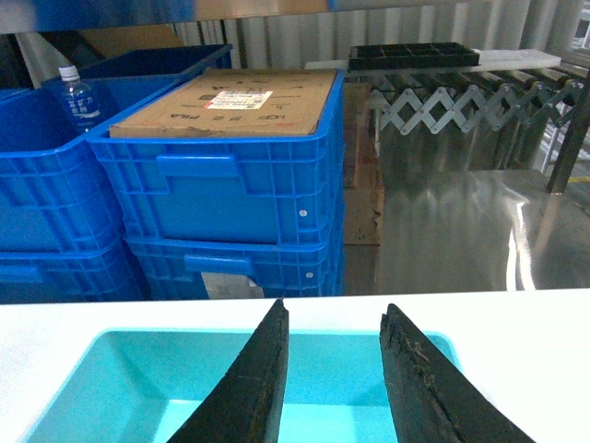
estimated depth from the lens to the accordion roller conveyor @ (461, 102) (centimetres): 128.6
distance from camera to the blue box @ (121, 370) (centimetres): 35.5
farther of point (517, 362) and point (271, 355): point (517, 362)
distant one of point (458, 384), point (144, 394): point (144, 394)
